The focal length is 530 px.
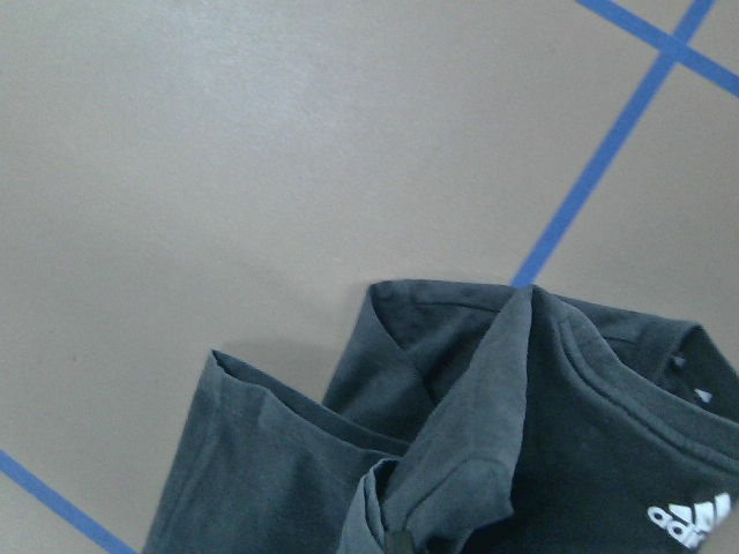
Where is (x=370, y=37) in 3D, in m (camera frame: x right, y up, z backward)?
(-0.001, 0.133, -0.297)

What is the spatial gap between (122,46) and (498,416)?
29.1 cm

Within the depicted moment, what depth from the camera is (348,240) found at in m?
0.290

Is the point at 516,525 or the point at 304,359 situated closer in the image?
the point at 516,525

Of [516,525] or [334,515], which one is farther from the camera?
[334,515]

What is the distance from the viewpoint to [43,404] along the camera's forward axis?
302mm

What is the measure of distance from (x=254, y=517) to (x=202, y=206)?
0.173 meters

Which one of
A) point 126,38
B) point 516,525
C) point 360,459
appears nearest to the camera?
point 516,525

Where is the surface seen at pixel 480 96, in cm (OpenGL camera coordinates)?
(6.0, 9.7, -29.0)

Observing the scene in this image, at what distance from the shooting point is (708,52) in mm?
279

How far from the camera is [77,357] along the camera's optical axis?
301 mm

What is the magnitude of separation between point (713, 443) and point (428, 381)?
0.126 m

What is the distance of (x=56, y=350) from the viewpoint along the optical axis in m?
0.303

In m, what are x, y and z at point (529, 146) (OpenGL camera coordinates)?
(0.085, 0.069, -0.286)

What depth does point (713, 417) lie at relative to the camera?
227 mm

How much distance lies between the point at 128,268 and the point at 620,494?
0.902 ft

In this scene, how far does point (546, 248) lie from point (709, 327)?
9.1 centimetres

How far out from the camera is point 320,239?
0.291 m

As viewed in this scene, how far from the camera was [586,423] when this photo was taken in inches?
9.41

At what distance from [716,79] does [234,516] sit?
0.345m

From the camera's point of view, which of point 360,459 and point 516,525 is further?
point 360,459

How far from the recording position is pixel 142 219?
30.3 centimetres

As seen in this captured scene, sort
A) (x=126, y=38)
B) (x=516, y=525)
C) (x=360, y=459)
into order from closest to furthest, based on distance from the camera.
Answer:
(x=516, y=525) → (x=360, y=459) → (x=126, y=38)
